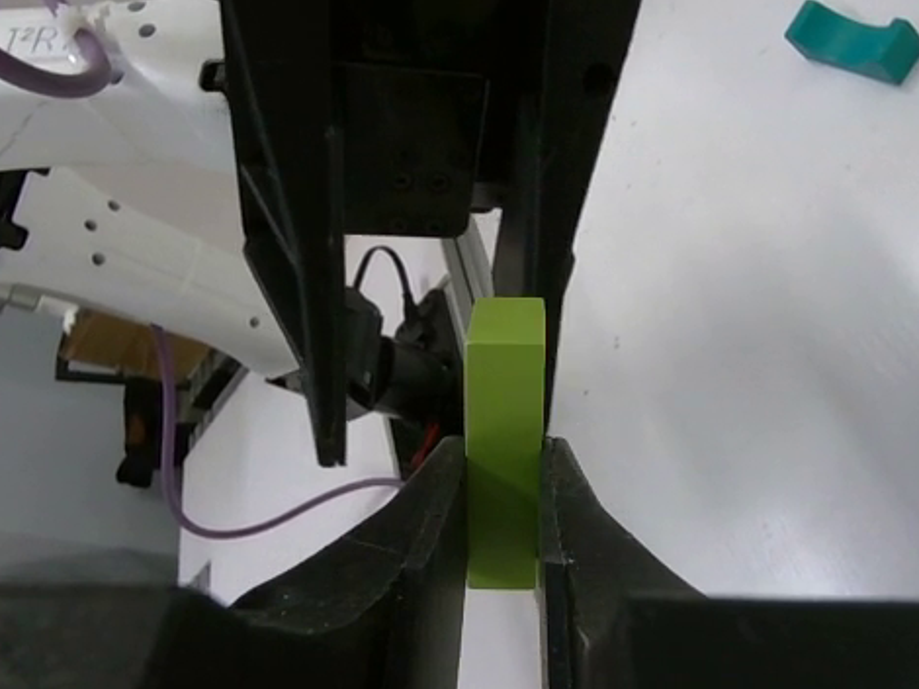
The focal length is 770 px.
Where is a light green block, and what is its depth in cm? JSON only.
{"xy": [507, 325], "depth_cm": 13.5}
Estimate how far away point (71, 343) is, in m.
1.178
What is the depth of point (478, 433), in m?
0.133
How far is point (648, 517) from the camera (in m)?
0.456
